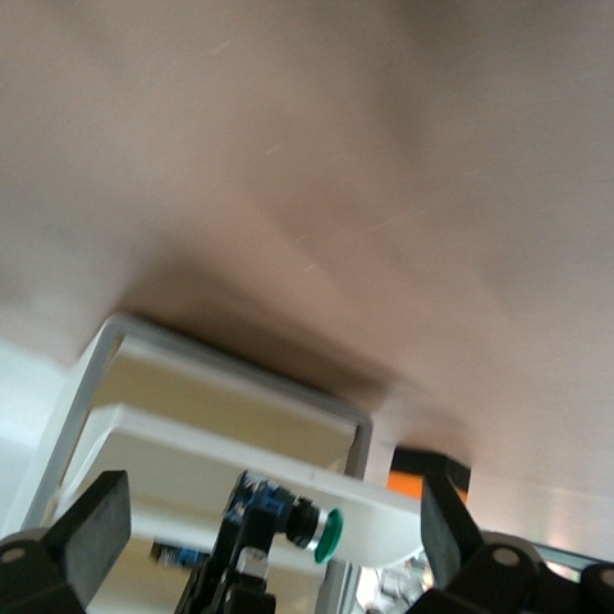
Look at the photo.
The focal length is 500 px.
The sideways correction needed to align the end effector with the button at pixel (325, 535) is 23 millimetres right.
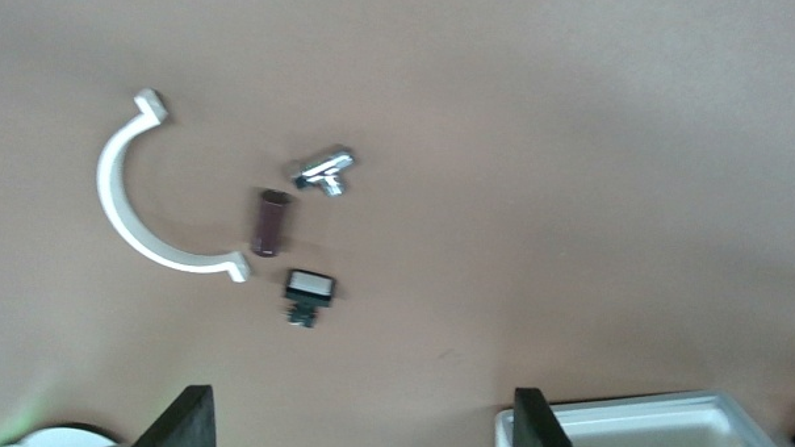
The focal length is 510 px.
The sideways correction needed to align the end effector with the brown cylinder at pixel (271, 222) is 109 millimetres left.
